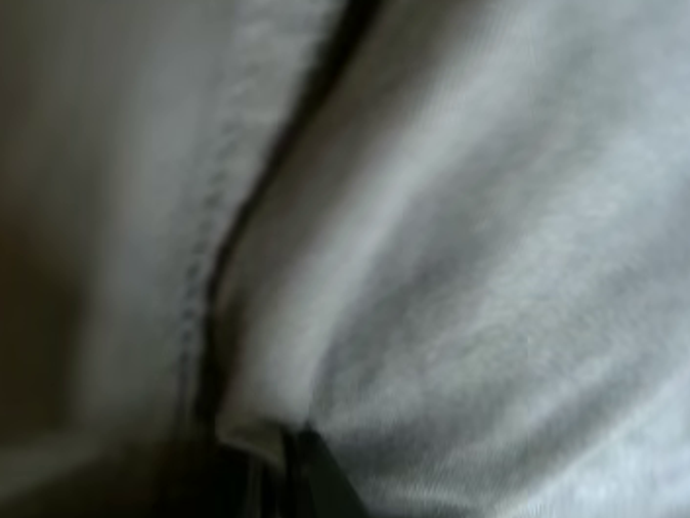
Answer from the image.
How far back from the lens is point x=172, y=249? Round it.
That's 9 centimetres.

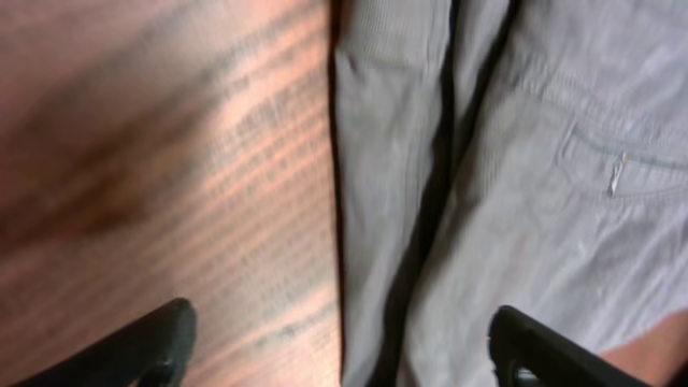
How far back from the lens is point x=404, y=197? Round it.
That's 16 centimetres.

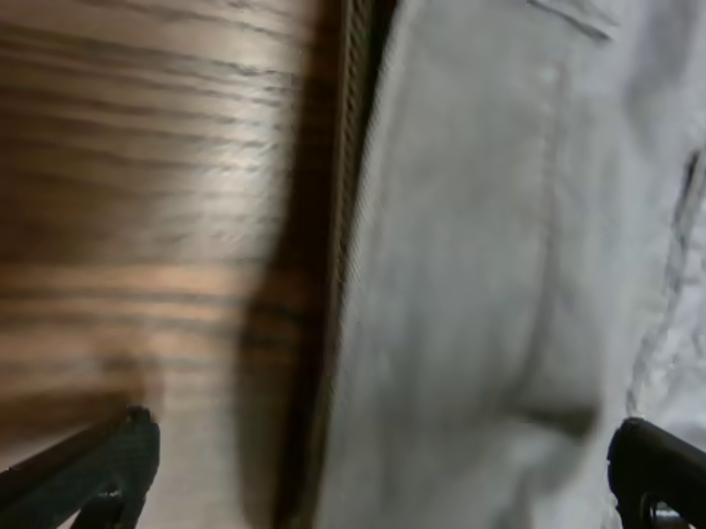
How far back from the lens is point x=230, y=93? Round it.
That's 10 centimetres.

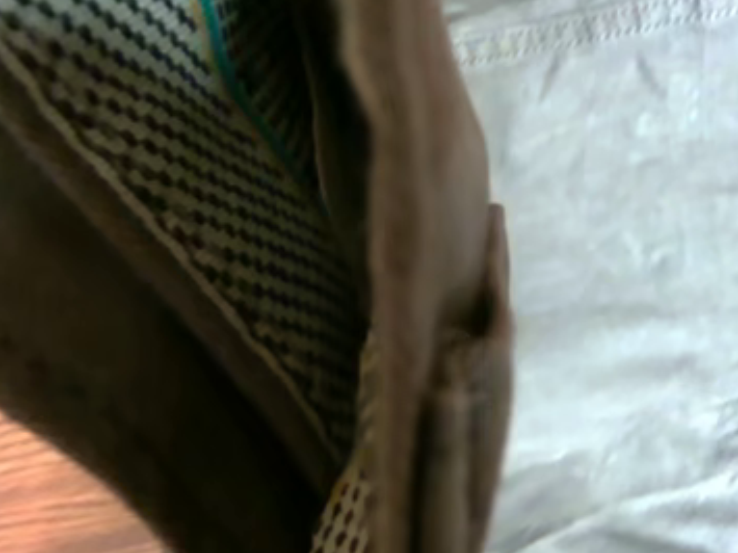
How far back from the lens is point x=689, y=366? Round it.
That's 28 centimetres.

